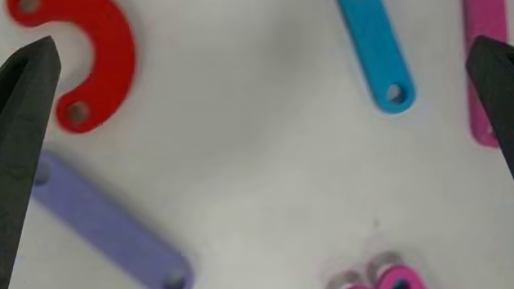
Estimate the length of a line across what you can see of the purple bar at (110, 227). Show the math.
Physical span ≈ 2.0 cm
Opposite edges: (95, 248), (126, 208)
Span in pixels = √((126 - 95)² + (248 - 208)²) = 51 px
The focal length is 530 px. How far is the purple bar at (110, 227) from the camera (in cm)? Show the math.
Distance from the camera = focal length × physical span / span in pixels = 530 × 2.0 / 51 = 20.8 cm
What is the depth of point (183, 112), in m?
0.23
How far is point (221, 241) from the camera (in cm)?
22.7
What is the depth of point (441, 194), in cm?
23.9
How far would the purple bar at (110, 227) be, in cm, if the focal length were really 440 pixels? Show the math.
Distance from the camera = focal length × physical span / span in pixels = 440 × 2.0 / 51 = 17.3 cm
